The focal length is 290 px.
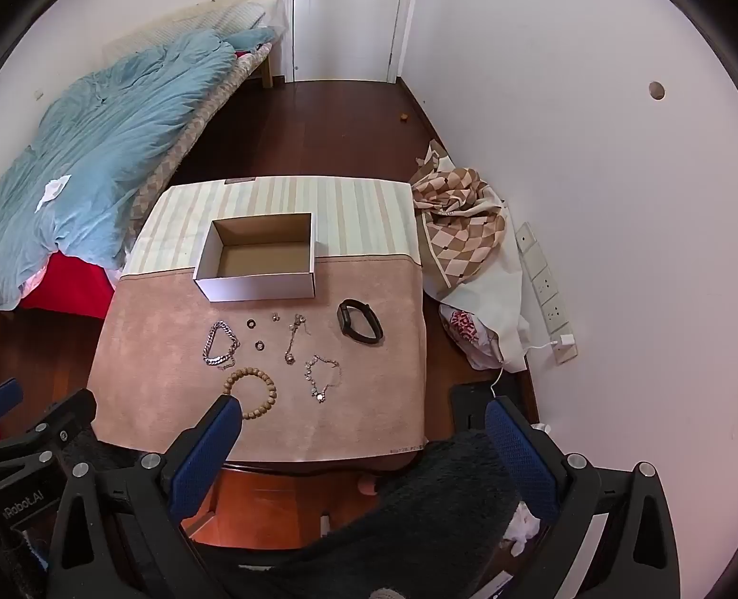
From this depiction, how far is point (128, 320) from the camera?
0.39m

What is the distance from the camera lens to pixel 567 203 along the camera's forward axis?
0.61 metres

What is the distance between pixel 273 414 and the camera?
1.182 feet

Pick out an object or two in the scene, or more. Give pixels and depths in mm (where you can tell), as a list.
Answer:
- crystal bracelet [321,374]
- black smart band [360,320]
- silver chain bracelet [220,345]
- thin necklace [290,358]
- wooden bead bracelet [254,388]
- empty white cardboard box [256,284]: 399 mm

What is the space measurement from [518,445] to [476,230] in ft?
2.86

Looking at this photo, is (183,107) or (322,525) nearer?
(322,525)

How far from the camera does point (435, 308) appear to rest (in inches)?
38.66

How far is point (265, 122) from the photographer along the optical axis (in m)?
1.51

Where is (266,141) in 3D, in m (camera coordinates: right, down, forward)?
(-0.563, -0.894, 1.400)

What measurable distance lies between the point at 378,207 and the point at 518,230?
1.804 feet

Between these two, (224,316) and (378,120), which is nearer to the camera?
(224,316)

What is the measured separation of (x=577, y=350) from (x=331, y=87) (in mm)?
2359

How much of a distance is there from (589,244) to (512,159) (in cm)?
43.6

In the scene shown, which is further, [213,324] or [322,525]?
[322,525]

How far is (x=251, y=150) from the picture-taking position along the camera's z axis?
1346 millimetres

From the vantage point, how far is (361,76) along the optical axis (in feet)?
6.45

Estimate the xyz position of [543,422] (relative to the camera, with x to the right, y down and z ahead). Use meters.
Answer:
(0.533, 0.366, 0.716)

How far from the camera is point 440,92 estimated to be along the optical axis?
1303 mm
